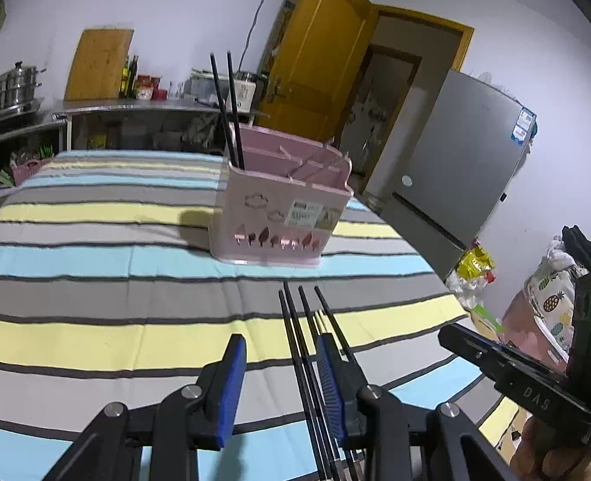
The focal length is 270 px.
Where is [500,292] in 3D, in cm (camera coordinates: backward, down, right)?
(-133.9, 28.7, 135.7)

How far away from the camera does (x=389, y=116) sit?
3.621m

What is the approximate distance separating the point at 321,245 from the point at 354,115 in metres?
3.871

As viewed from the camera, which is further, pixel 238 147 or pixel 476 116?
pixel 476 116

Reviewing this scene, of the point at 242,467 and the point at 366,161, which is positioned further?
the point at 366,161

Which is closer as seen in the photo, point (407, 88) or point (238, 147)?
point (238, 147)

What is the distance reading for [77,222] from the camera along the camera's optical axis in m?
0.253

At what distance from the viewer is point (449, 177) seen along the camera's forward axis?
3.567 feet

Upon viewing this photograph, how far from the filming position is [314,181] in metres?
0.326

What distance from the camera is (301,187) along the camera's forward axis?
0.274 m

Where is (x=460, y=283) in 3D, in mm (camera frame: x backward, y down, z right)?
(-1233, 205, 901)

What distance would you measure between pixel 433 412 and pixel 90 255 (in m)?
0.313

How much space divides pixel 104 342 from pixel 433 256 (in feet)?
4.380

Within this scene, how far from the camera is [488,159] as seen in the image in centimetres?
93.8

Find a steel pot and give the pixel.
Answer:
[17,88]

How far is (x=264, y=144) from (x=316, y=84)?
67.89 inches

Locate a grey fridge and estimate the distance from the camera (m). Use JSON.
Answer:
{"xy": [465, 162], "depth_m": 1.019}

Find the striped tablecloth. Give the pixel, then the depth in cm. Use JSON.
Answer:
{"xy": [111, 287], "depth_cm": 20.6}

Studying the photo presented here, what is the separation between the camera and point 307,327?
0.844 feet

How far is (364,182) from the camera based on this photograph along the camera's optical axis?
332.8 cm

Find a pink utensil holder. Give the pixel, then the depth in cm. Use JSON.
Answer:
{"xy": [279, 218], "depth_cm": 29.2}
